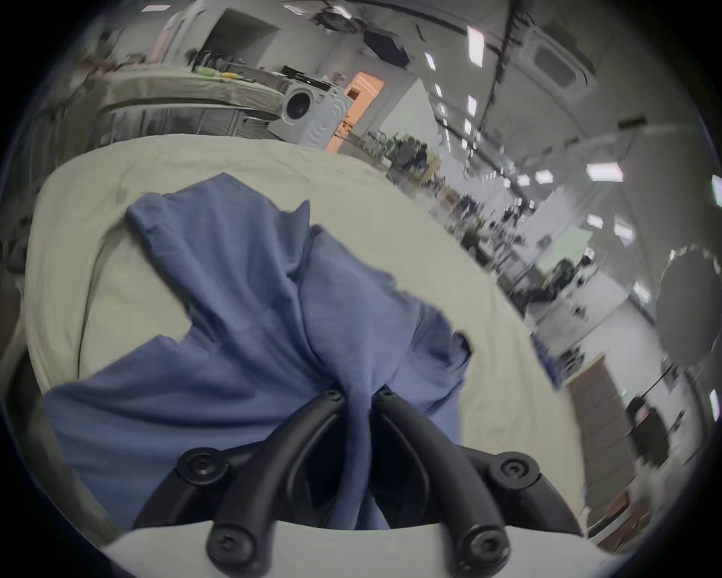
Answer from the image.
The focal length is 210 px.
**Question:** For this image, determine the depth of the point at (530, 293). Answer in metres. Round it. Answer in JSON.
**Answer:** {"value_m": 2.28}

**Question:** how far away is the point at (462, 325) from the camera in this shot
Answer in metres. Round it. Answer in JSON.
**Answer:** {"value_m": 0.35}

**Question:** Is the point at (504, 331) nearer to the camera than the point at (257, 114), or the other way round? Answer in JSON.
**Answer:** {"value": "point at (504, 331)"}

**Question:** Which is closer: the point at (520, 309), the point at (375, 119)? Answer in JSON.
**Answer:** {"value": "point at (520, 309)"}

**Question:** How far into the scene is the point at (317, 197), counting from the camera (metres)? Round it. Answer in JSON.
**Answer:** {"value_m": 0.33}

